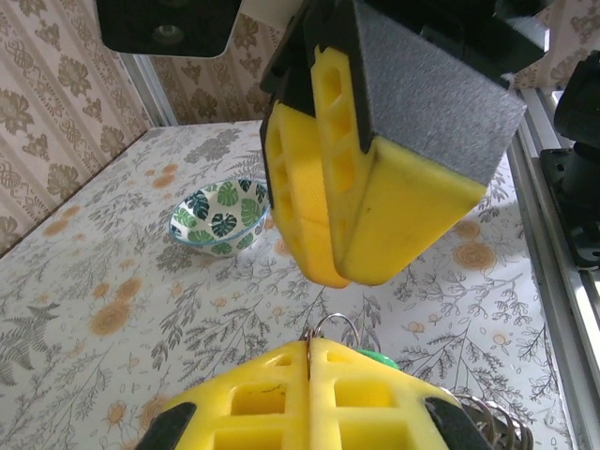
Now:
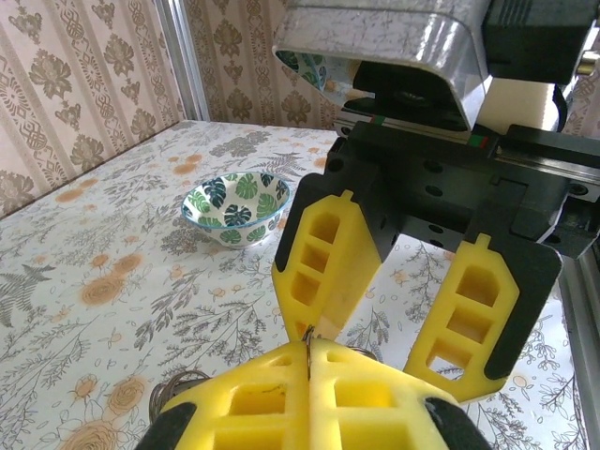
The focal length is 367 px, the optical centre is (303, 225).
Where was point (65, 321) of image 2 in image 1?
[82, 354]
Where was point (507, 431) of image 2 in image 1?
[492, 385]
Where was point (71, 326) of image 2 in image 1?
[90, 359]
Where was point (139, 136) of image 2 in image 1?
[110, 153]
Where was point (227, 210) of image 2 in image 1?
[213, 220]
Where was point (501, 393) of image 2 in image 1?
[484, 353]
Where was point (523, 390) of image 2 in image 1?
[503, 347]
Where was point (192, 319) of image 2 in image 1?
[201, 332]
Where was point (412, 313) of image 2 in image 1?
[399, 293]
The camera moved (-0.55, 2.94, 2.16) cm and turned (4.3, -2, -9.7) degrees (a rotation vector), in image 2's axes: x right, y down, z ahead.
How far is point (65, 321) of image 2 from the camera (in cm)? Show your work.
In image 1: (82, 354)
Lens distortion: small
Corrected for the turn = (82, 354) rotated by (-4.3, 2, 9.7) degrees = (73, 344)
Parallax in y = 344 - 321 = 23 px
Pixels from centre = 344 - 225 = 119 px
Depth = (focal length × move down - pixels from centre × move ahead) / parallax = (367 × 2.94 - 119 × 2.16) / 23 = (1078.98 - 257.04) / 23 = 821.94 / 23 = 35.7 cm
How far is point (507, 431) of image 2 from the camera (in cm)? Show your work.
In image 1: (492, 385)
Lens distortion: small
Corrected for the turn = (492, 385) rotated by (-4.3, 2, 9.7) degrees = (482, 455)
Parallax in x = 482 - 507 = -25 px
Pixels from centre = 482 - 303 = 179 px
Depth = (focal length × move right - pixels from centre × move ahead) / parallax = (367 × (-0.55) - 179 × 2.16) / (-25) = (-201.85 - 386.64) / (-25) = -588.49 / (-25) = 23.5 cm
